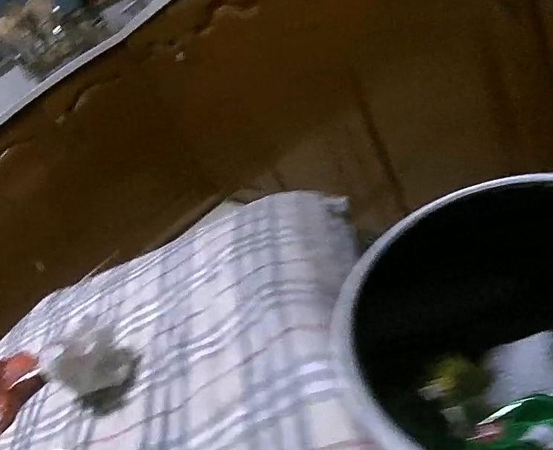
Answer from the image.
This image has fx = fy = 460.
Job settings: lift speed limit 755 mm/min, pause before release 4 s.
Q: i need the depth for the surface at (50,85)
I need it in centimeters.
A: Approximately 137.1 cm.
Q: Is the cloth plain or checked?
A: Checked
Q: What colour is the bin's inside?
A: Black
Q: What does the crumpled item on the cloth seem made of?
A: It seems to be made of thin paper, like a tissue, or thin plastic.
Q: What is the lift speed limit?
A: 755 mm/min
